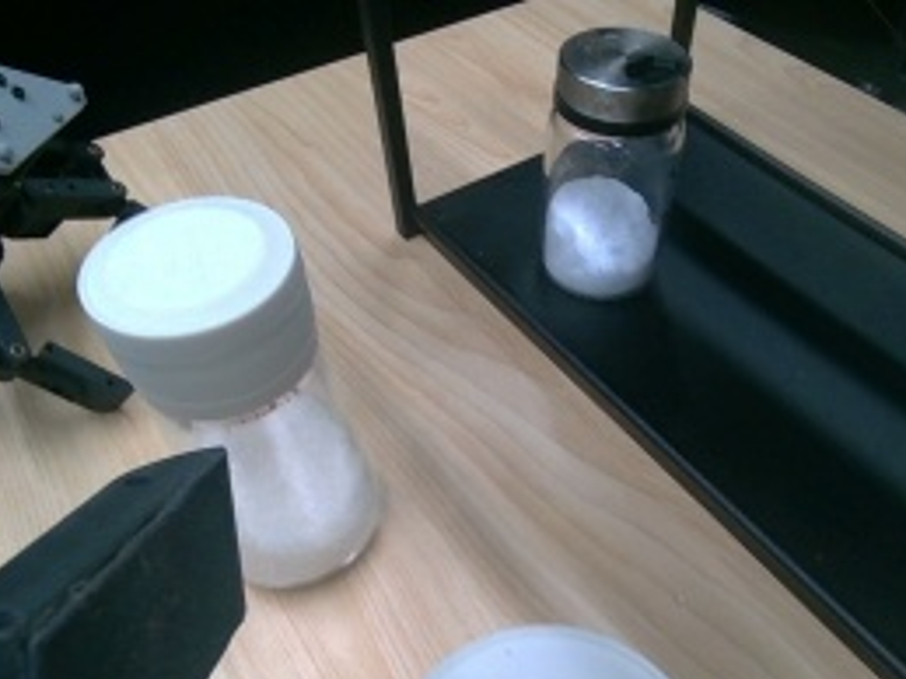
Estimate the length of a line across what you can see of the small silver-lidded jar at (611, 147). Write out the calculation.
True size ~ 5.4 cm
Opposite edges: (550, 140), (681, 157)
Size in pixels = sqrt((681 - 550)**2 + (157 - 140)**2) = 132 px
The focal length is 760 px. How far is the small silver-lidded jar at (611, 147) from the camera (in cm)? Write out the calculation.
Depth = focal length * true size / size in pixels = 760 * 5.4 / 132 = 31.1 cm
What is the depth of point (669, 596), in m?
0.276
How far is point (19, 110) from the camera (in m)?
0.276
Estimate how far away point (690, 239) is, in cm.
38.9
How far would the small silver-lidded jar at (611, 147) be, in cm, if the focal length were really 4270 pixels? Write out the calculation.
Depth = focal length * true size / size in pixels = 4270 * 5.4 / 132 = 174.7 cm
